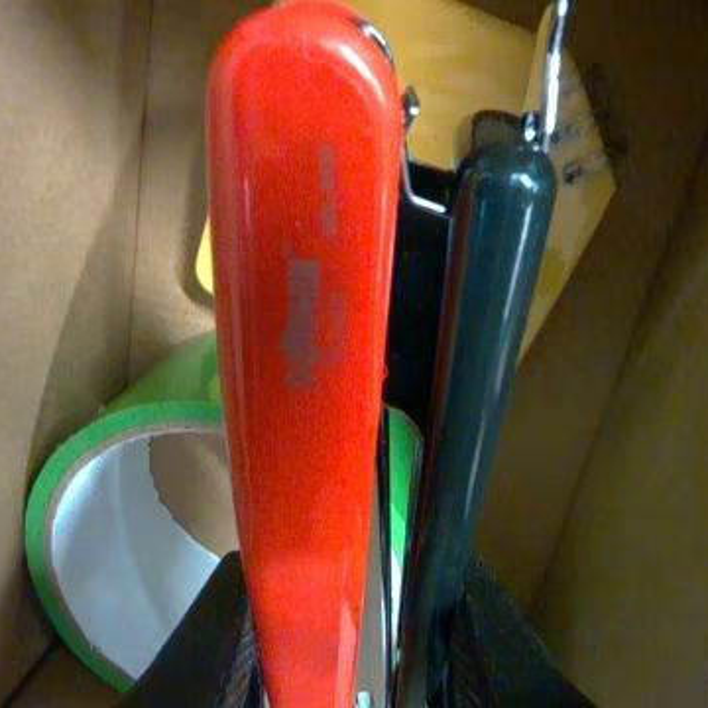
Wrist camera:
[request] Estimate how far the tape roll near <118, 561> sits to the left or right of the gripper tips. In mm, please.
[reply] About 61 millimeters to the left, I think.
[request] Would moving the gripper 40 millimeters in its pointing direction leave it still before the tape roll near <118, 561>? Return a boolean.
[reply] True
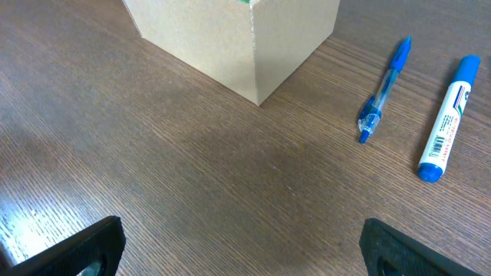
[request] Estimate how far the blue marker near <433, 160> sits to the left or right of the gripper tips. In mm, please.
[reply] About 138 millimeters to the right, I think.
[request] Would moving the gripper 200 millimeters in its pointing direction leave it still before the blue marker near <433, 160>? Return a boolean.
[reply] False
